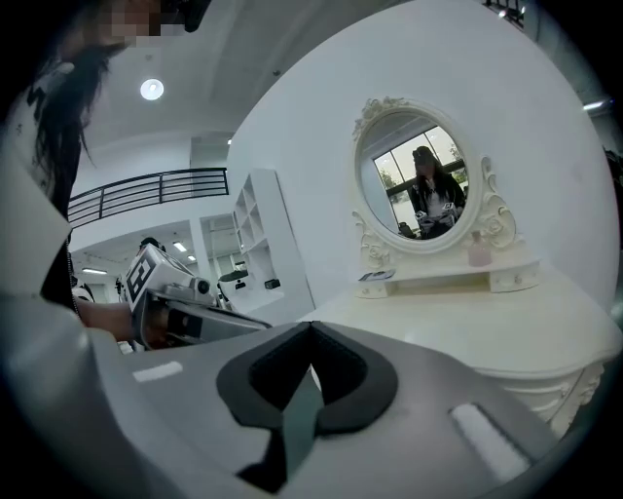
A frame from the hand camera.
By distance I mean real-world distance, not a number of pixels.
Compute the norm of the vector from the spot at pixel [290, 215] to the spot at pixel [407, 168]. 99 cm
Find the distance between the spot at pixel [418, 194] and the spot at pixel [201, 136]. 514 cm
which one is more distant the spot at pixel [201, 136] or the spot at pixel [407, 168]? The spot at pixel [201, 136]
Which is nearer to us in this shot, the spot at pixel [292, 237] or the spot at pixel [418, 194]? The spot at pixel [418, 194]
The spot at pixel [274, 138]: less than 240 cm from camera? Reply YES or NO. YES
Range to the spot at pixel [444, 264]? 45 cm
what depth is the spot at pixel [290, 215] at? 131 cm
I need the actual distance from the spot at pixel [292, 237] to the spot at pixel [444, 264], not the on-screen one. 112 cm
